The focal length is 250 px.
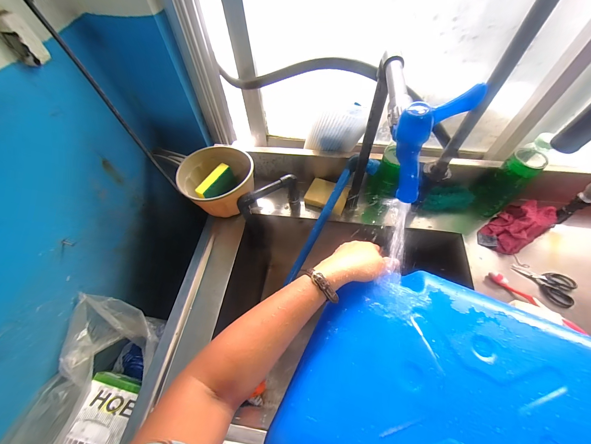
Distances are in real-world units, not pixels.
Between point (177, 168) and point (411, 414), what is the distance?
0.62 m

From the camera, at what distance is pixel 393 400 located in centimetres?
28.6

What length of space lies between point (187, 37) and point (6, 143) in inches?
13.84

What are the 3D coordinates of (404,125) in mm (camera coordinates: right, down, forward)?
(96, -86, 222)

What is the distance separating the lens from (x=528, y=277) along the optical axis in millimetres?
521

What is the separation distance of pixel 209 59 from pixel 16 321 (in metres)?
0.62

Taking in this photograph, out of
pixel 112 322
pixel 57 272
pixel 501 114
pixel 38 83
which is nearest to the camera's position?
pixel 38 83

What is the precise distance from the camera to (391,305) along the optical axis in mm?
350

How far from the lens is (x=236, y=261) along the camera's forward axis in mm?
586

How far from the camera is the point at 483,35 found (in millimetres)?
475

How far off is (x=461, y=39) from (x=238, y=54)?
1.514ft

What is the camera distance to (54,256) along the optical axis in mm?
458

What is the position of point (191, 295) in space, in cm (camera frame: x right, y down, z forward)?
(-22.2, 15.8, 53.7)

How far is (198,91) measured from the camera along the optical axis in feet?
1.87

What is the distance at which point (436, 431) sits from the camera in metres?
0.27

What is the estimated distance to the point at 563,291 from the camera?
507 millimetres

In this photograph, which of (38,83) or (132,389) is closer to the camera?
(38,83)

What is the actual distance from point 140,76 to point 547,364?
87.3cm

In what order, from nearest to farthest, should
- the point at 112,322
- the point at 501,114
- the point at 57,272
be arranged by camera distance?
the point at 57,272
the point at 112,322
the point at 501,114

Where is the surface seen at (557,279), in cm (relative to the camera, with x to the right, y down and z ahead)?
(54.4, 11.9, 52.1)

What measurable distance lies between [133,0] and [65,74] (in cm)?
16.5

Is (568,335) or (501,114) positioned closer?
(568,335)

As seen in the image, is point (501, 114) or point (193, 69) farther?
point (501, 114)
